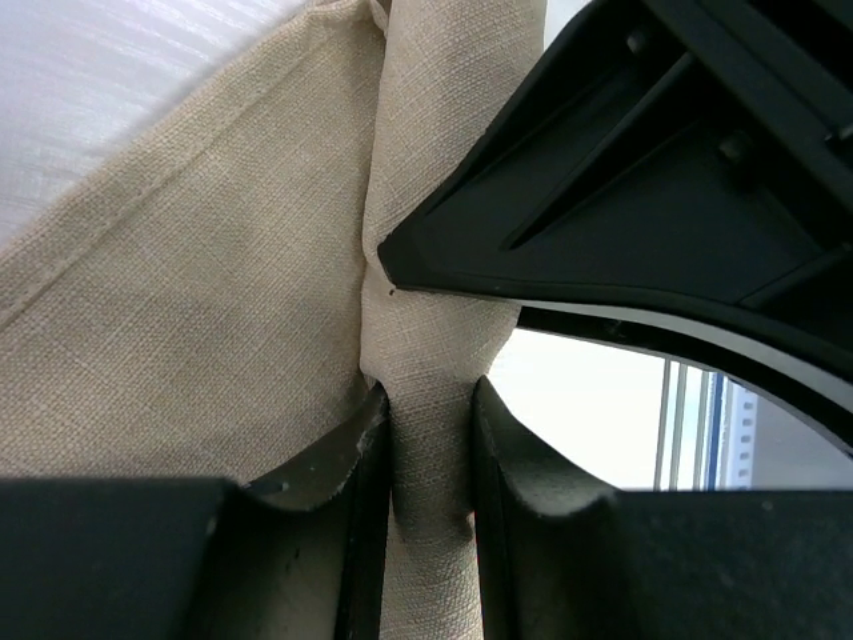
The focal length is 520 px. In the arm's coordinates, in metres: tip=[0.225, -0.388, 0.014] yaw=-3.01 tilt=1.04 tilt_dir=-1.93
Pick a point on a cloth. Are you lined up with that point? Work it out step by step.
Cloth: at (200, 307)
Going straight down, the gripper lands at: (403, 383)
Error right in the image ≈ -0.059 m
Error up in the image ≈ 0.023 m
Image right, in the arm's axes = (cos(yaw), sin(yaw)) = (cos(-3.01), sin(-3.01)) = (-0.991, -0.131)
Image up, in the arm's axes = (-sin(yaw), cos(yaw)) = (0.131, -0.991)
Move = error right × image right + error up × image up = -0.059 × (-0.991, -0.131) + 0.023 × (0.131, -0.991) = (0.061, -0.015) m
Goal = tip + move = (0.225, -0.388) + (0.061, -0.015) = (0.286, -0.403) m
Length of the move = √(0.061² + (-0.015)²) = 0.063 m
Lined up (within 0.02 m)? 0.063 ≥ 0.02, so no
